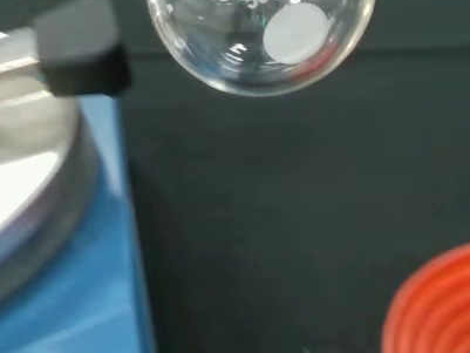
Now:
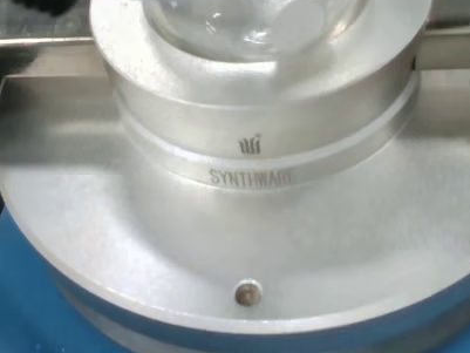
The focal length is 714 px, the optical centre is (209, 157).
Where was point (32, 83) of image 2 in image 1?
out of view
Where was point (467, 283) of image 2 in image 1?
[10, 227]
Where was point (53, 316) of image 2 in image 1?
out of view
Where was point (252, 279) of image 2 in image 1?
out of view
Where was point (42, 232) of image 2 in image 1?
out of view
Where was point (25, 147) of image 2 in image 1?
out of view
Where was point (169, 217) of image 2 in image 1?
out of view
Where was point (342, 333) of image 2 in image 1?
out of view
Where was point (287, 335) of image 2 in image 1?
out of view
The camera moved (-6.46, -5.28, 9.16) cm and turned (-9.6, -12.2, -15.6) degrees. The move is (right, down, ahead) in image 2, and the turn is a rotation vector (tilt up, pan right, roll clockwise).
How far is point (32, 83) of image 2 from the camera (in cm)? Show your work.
Match in image 1: out of view, so can't triangulate
Estimated depth ≈ 18.7 cm
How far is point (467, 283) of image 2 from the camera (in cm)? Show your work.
Match in image 1: (10, 227)
Lens distortion: small
With the camera's turn undone = (10, 227) rotated by (9.6, 12.2, 15.6) degrees = (170, 74)
Shift in x = 170 - 467 = -297 px
Pixels from centre = 170 - 209 = -39 px
Depth = (focal length * move right - pixels from centre * move ahead) / shift = (714 * (-6.46) - (-39) * 9.16) / (-297) = (-4612.44 - (-357.24)) / (-297) = -4255.2 / (-297) = 14.3 cm
